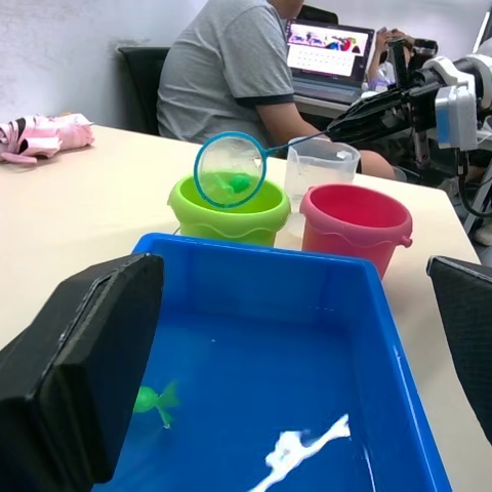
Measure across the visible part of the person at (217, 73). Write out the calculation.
Actual span: about 30.9 cm
Edges: (161, 73), (290, 73)
Apparent span = 290 - 161 = 129 px
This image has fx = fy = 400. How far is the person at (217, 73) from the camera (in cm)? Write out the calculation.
Depth = focal length * actual span / apparent span = 400 * 30.9 / 129 = 95.8 cm
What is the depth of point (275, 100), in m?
0.951
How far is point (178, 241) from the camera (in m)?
0.322
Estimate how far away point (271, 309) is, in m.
0.346
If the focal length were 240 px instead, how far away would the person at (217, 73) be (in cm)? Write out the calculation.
Depth = focal length * actual span / apparent span = 240 * 30.9 / 129 = 57.5 cm
